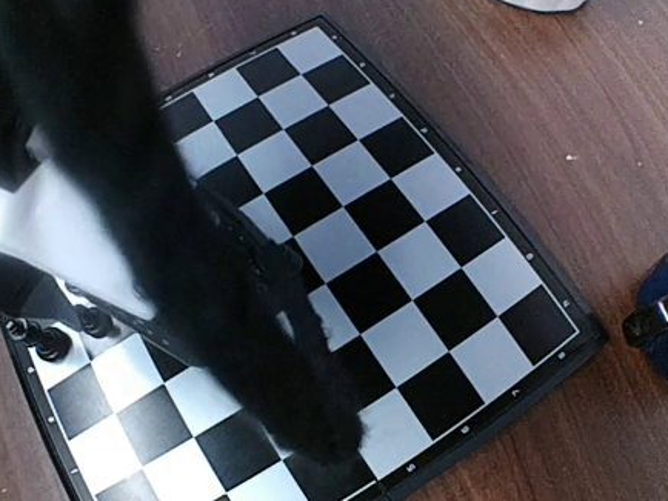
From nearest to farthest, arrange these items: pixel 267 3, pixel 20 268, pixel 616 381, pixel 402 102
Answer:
pixel 20 268 → pixel 616 381 → pixel 402 102 → pixel 267 3

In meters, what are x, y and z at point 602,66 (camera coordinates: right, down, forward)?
(0.201, -0.139, 0.341)

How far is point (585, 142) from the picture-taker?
0.314m

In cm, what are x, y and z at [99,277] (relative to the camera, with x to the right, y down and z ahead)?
(-6.0, 0.7, 12.5)

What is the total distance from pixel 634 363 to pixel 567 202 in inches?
4.11

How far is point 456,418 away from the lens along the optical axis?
0.236 metres

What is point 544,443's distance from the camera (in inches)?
9.61

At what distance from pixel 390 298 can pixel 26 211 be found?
0.178 m

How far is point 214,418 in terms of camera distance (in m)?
0.239

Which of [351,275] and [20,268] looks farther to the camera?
[351,275]

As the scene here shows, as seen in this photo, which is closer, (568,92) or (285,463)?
(285,463)

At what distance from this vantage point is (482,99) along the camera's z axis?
328 millimetres

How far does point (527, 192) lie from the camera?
30.0 centimetres

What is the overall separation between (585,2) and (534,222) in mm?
226

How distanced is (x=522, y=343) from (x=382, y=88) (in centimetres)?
17.2

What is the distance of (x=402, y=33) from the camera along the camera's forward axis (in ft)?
1.159

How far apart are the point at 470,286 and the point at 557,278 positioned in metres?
0.050

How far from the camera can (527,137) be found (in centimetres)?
31.6

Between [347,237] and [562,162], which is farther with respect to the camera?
[562,162]

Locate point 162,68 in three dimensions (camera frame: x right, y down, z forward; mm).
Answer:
(-123, -133, 350)

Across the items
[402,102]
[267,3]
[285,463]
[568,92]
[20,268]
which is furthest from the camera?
[267,3]

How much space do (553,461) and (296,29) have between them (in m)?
0.311

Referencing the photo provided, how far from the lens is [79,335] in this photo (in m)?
0.256
